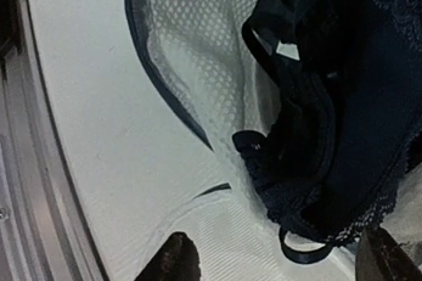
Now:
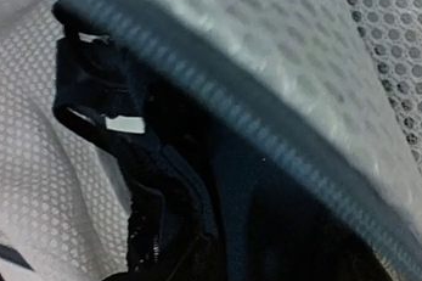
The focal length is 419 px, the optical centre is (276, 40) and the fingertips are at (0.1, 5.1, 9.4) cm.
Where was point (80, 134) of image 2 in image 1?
[252, 52]
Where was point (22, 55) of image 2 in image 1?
out of view
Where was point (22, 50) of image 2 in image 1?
out of view
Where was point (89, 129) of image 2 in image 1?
[260, 52]
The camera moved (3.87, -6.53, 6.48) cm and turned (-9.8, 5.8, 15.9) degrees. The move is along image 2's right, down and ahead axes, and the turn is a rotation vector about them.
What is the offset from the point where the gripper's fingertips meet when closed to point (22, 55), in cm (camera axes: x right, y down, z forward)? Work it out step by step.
In image 1: out of view, so can't triangulate
Depth by eye ≈ 13.5 cm
Right of the camera ≈ -9.4 cm
Down from the camera ≈ 0.6 cm
From the fingertips = (right, down, depth) - fingertips = (-9.4, 0.6, 13.5) - (0.1, 5.1, 9.4) = (-9.5, -4.5, 4.1) cm
Between the fingers? no
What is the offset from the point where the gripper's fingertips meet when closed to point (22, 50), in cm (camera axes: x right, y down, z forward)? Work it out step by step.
In image 1: out of view, so can't triangulate
Depth by eye ≈ 13.5 cm
Right of the camera ≈ -9.4 cm
Down from the camera ≈ 0.4 cm
From the fingertips = (right, down, depth) - fingertips = (-9.4, 0.4, 13.5) - (0.1, 5.1, 9.4) = (-9.5, -4.7, 4.1) cm
Between the fingers? no
